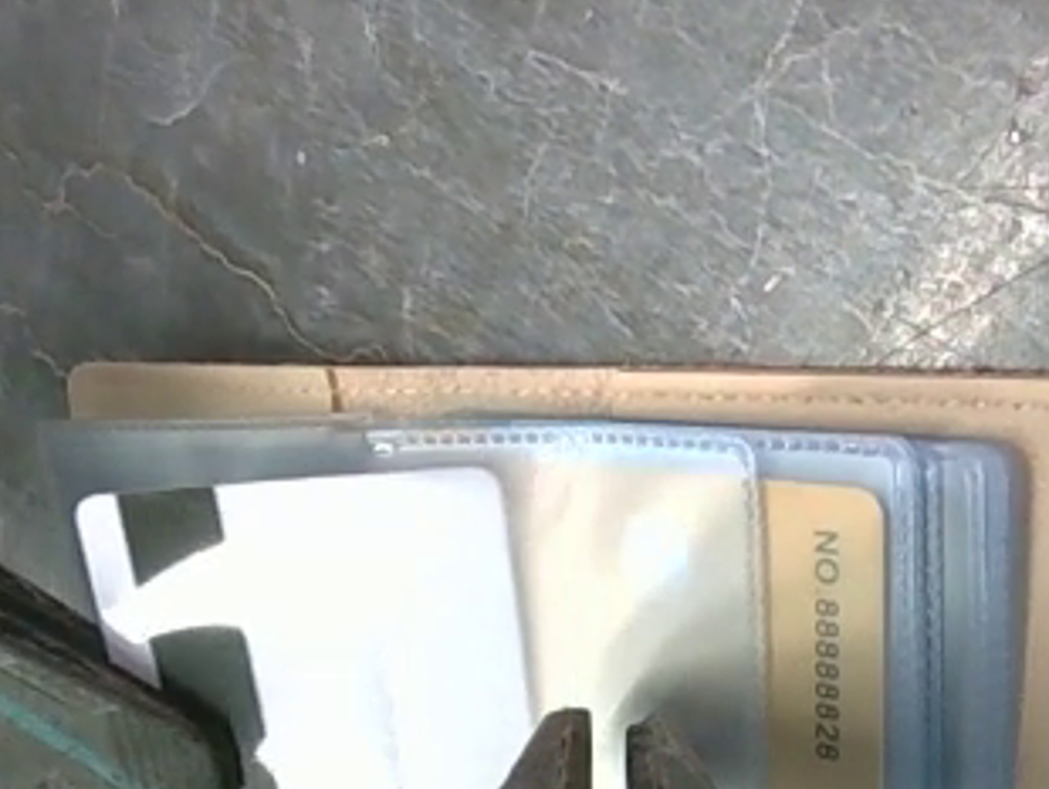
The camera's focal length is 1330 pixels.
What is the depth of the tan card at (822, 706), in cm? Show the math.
Physical size ≈ 1.2 cm
Edges: (769, 706), (881, 706)
Size in the image = 881 − 769 = 112 px
Distance from the camera = focal length × physical size ÷ size in the image = 1330 × 1.2 ÷ 112 = 14.2 cm
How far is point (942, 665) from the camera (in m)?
0.131
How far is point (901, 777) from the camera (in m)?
0.136
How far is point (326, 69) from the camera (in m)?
0.170
